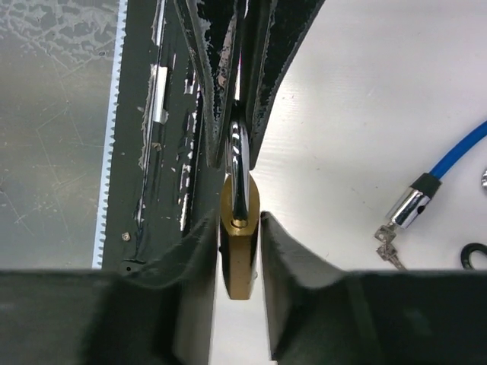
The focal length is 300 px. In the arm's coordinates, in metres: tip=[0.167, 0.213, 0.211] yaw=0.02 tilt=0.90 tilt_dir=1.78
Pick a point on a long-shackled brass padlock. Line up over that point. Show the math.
Long-shackled brass padlock: pixel (239, 197)
Where the gripper would land: (279, 196)
Offset right in the image ≈ 0.008 m (as if seen from straight overhead; perspective puts the point's pixel left of the landing spot)
Offset up in the image ≈ 0.013 m
Image right, in the arm's axes = (cos(yaw), sin(yaw)) = (cos(0.02), sin(0.02)) = (1.000, 0.020)
Image up, in the arm's axes = (-sin(yaw), cos(yaw)) = (-0.020, 1.000)
Move = offset right · image right + offset up · image up = 0.008 · (1.000, 0.020) + 0.013 · (-0.020, 1.000) = (0.008, 0.013) m
New position = tip + move = (0.167, 0.213) + (0.008, 0.013) = (0.175, 0.226) m
Length of the move = √(0.008² + 0.013²) = 0.015 m
Lined up to begin with (within 0.02 m)? 0.015 < 0.02, so yes
